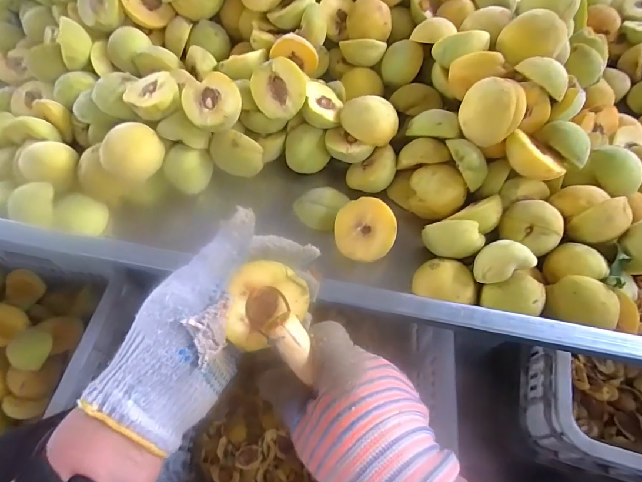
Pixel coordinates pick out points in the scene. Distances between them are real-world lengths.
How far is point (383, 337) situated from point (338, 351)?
0.501 m

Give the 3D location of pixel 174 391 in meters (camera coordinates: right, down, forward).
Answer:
(-0.081, 0.083, 0.218)

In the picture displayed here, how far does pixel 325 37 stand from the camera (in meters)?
0.512

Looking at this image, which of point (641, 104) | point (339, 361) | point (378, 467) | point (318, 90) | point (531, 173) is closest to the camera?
point (378, 467)

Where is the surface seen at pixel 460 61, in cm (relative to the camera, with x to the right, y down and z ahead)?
(15.3, -19.7, 43.2)

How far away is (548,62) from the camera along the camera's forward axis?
38.7cm

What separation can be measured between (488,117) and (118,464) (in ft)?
1.338

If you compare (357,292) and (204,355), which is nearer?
(204,355)

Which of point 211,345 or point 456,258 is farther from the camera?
point 456,258

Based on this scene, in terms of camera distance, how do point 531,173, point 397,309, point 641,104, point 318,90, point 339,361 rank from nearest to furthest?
1. point 339,361
2. point 397,309
3. point 531,173
4. point 318,90
5. point 641,104

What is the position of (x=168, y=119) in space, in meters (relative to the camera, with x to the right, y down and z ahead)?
(-0.169, -0.135, 0.435)

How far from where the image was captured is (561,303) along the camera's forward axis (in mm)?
359

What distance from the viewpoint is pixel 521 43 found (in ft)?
1.419

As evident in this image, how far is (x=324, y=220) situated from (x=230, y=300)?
22.7 centimetres

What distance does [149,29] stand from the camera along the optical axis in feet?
1.683

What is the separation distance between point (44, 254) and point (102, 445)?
1.646 ft

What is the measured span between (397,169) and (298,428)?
1.013 feet

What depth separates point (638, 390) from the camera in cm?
56.6

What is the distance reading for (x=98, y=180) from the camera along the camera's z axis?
431mm

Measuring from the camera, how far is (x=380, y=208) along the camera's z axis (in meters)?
0.404

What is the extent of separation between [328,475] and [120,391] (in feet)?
0.397

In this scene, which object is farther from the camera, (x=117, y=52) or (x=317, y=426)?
(x=117, y=52)

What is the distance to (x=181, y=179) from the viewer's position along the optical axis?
0.449 metres
